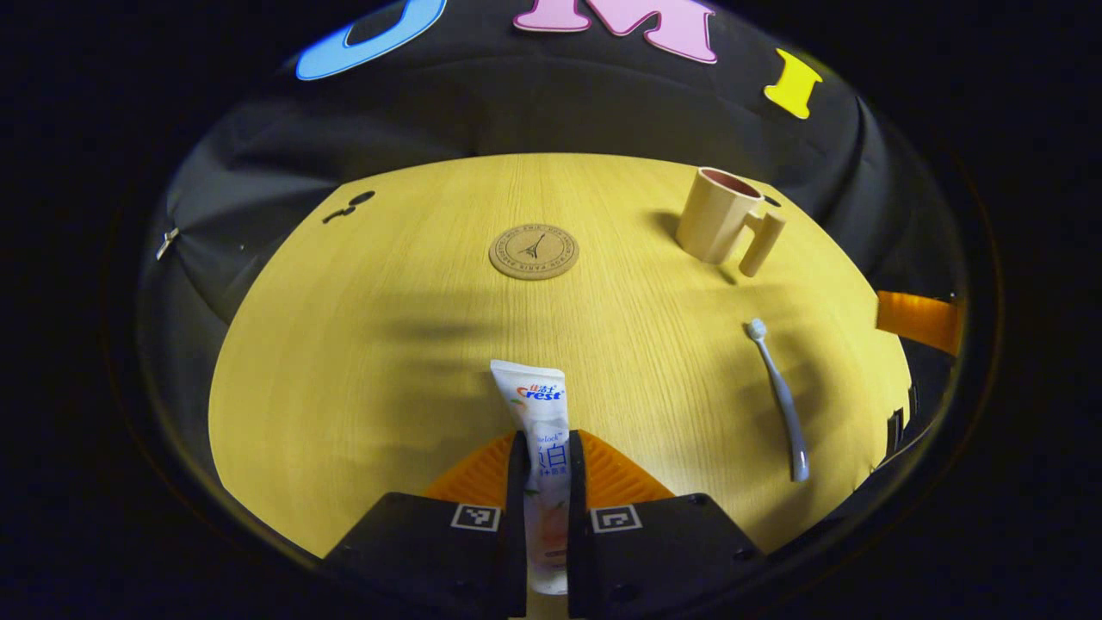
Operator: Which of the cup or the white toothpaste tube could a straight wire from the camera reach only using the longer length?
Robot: The cup.
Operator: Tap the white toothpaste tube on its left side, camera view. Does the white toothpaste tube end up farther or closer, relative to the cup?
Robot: Closer.
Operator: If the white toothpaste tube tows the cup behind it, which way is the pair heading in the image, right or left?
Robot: Left.
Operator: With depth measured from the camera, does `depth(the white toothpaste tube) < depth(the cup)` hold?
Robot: Yes.
